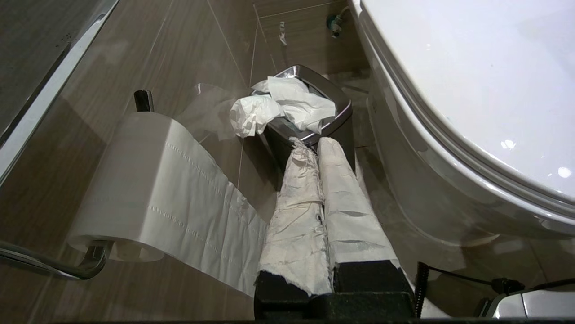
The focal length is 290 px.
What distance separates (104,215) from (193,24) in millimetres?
412

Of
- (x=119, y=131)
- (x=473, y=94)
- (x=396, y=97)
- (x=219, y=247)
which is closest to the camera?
(x=119, y=131)

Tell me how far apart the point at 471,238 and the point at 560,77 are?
0.413 metres

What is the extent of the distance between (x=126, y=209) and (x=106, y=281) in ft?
0.422

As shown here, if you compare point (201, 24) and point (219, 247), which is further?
point (201, 24)

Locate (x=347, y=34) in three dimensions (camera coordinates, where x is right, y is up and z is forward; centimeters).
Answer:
(20.0, 44.8, 99.4)

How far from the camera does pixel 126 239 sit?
7.20 inches

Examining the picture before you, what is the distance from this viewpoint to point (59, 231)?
0.233 meters

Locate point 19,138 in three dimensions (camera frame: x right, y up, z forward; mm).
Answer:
(-99, 11, 108)

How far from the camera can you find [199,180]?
0.261 meters

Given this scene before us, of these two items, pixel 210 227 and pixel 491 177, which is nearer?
pixel 210 227

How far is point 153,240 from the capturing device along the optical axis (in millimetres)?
198

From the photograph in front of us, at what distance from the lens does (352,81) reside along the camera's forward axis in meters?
1.122

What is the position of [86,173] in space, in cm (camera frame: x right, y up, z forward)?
(-18.1, -0.6, 26.1)

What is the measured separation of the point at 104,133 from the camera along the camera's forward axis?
0.932 feet

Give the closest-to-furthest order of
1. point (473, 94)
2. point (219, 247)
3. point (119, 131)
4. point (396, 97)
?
point (119, 131) < point (219, 247) < point (473, 94) < point (396, 97)

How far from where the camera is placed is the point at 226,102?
59.5cm

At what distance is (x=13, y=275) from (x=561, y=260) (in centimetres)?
89.9

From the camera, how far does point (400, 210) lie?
786 millimetres

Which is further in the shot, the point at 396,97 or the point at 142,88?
the point at 396,97

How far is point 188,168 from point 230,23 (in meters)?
0.545

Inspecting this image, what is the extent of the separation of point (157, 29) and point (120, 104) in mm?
140

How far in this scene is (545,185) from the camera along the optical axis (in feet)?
0.970
